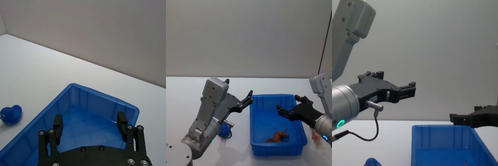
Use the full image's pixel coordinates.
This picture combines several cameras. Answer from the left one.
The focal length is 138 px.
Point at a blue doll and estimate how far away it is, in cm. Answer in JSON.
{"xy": [10, 114], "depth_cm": 31.9}
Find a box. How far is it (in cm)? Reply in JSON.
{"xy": [90, 101], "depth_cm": 34.6}
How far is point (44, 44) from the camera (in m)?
0.667
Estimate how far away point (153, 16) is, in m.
0.374
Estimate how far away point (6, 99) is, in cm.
40.2
